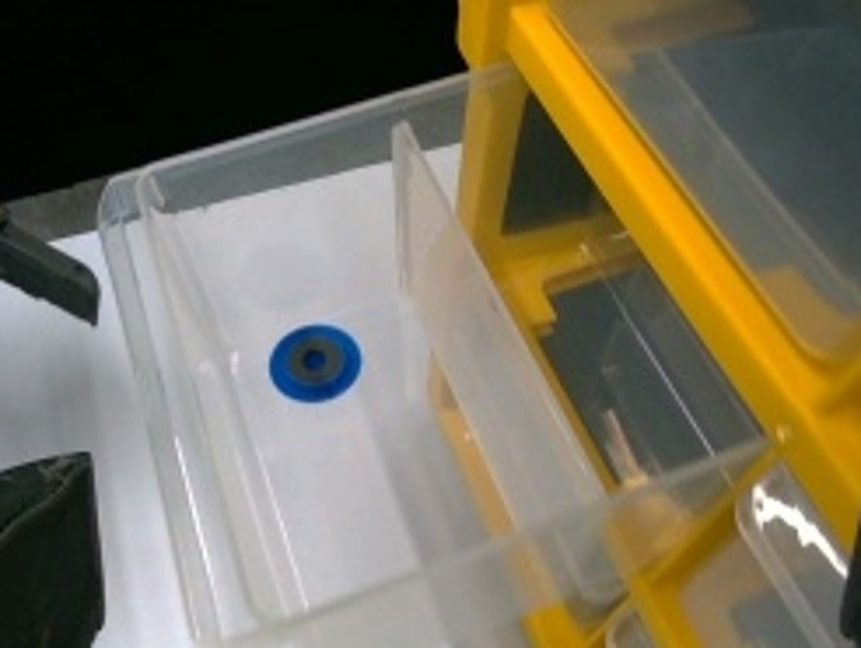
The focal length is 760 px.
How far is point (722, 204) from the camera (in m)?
0.144
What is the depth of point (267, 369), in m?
0.253
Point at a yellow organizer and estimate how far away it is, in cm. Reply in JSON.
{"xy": [824, 180], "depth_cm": 12.3}
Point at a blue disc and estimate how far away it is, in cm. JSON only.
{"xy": [316, 355], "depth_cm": 24.5}
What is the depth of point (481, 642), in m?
0.325
